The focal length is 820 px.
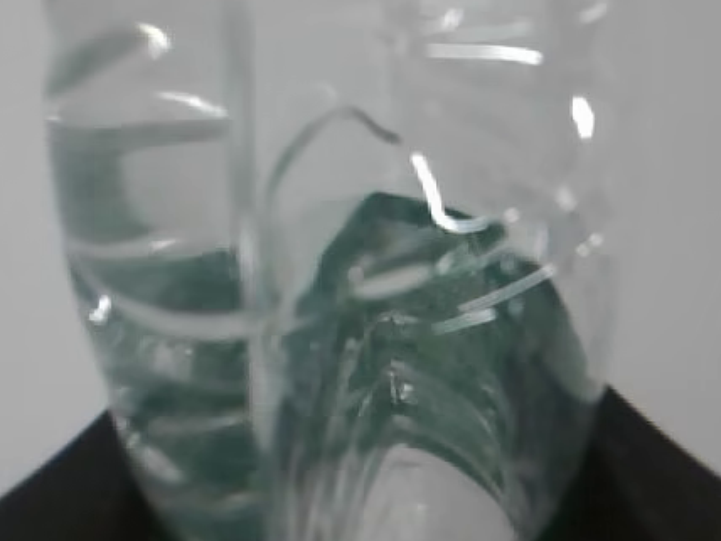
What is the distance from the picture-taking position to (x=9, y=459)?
1.277ft

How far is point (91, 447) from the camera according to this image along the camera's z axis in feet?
0.302

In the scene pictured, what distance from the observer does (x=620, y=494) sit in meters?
0.081

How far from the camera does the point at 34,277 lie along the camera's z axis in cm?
39.7

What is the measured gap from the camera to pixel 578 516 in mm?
95

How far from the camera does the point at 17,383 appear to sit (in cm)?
39.1

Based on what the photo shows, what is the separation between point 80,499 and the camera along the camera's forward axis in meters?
0.080

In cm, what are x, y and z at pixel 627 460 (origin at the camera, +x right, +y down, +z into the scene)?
(2.7, 1.9, 8.6)

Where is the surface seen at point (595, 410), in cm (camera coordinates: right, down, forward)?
(2.8, 1.7, 10.1)

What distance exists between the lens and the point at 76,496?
8.1cm

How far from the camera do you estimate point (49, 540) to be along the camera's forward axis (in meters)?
0.073

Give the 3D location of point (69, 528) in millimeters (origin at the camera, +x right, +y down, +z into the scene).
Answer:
(-25, 22, 75)
